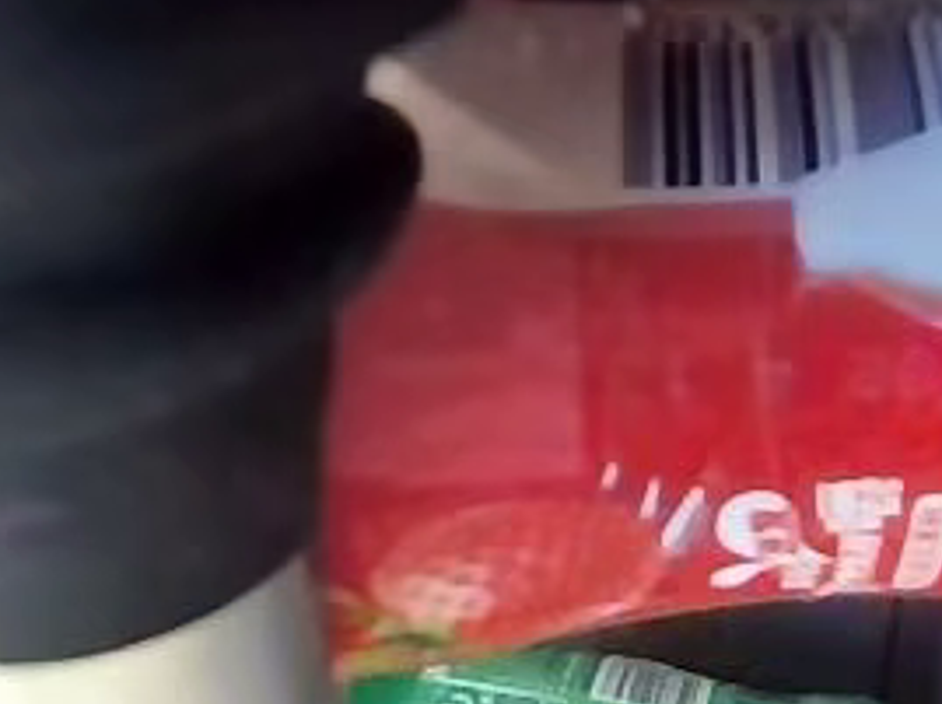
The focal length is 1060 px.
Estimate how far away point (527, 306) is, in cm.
7.8
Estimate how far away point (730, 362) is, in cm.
7.6
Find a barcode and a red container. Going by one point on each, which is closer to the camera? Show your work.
Barcode: pixel (642, 684), depth ≈ 30.3 cm
Red container: pixel (618, 411), depth ≈ 7.7 cm
Depths: 7.7 < 30.3
Answer: red container
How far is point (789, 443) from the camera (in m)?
0.08
